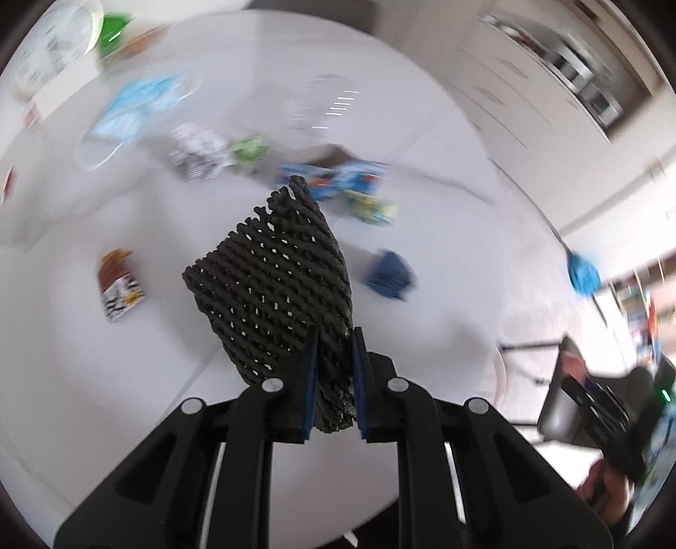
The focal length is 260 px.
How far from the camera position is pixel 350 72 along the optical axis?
15.12 inches

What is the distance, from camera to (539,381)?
44.50 inches

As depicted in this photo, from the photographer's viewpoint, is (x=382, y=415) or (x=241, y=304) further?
(x=241, y=304)

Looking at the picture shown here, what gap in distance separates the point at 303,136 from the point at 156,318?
26.9 centimetres

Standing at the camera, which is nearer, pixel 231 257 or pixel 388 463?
pixel 231 257

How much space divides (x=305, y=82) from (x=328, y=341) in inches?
16.50

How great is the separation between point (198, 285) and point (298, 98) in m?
0.335

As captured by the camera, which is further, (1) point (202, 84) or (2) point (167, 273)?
(1) point (202, 84)

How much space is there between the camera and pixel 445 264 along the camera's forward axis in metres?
0.281

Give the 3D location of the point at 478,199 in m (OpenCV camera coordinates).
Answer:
(0.219, -0.115, 0.336)

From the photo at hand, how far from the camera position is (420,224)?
0.290m

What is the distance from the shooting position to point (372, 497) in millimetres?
183

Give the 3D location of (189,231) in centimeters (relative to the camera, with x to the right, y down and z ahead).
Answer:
(-14.2, -4.4, 22.8)

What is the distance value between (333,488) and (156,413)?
0.574 feet

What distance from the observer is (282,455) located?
0.603 ft

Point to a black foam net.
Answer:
[275, 275]

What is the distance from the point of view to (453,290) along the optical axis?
0.894ft

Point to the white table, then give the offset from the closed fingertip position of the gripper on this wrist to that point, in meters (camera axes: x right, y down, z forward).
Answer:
(422, 295), offset (0.094, -0.014, 0.130)

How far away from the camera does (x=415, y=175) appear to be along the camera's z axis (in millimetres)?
317
